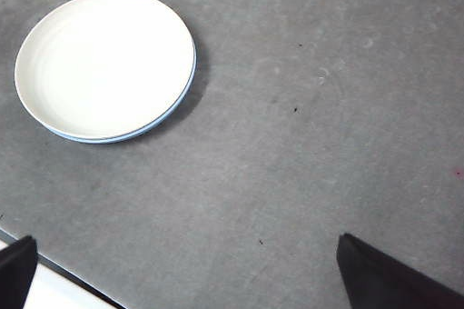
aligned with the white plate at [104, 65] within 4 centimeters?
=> no
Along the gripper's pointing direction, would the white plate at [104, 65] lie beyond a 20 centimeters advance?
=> yes
